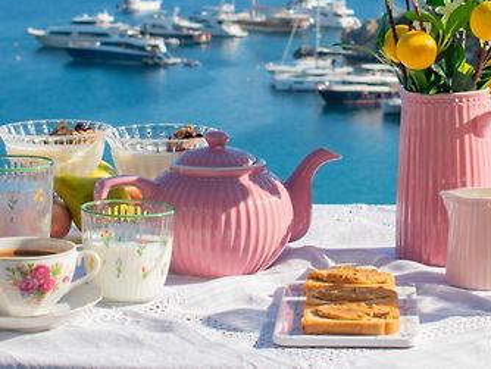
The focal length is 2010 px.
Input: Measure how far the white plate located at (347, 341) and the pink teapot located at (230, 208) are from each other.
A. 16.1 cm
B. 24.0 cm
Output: B
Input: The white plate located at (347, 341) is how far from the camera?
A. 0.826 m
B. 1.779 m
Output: B
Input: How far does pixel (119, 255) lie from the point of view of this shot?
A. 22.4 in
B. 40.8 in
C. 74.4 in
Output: C
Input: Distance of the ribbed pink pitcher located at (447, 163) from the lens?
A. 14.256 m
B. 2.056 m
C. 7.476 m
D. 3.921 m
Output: B
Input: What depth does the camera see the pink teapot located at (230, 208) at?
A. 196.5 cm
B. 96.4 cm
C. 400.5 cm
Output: A
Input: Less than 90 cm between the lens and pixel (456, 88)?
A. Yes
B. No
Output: B
